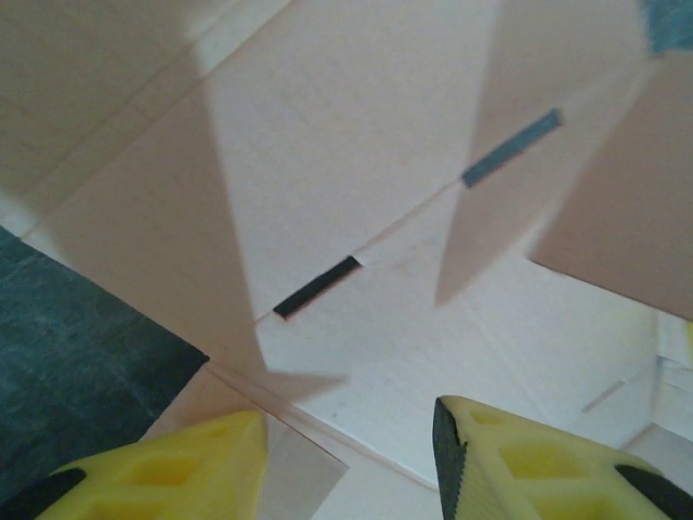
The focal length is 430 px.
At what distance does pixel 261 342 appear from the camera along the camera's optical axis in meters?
0.108

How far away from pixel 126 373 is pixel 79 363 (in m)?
0.011

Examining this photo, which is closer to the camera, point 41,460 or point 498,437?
point 498,437

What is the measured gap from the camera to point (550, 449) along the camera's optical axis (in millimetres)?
71

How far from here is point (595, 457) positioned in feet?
0.219

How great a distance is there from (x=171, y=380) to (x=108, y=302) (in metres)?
0.026

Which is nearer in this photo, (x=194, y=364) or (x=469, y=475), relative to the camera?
(x=469, y=475)

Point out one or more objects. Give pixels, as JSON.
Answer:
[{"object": "pale card", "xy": [357, 142]}]

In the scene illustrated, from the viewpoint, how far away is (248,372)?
0.108 m

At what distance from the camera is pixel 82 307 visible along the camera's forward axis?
0.096 metres

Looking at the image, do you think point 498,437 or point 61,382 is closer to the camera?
point 498,437

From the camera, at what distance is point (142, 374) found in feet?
0.347

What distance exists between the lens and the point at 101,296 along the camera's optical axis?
0.098 meters

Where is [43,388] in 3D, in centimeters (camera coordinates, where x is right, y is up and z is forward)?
(-6.8, -2.9, 9.6)

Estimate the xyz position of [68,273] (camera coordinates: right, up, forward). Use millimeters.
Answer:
(-60, -3, 94)

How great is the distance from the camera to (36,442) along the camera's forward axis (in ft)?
0.319
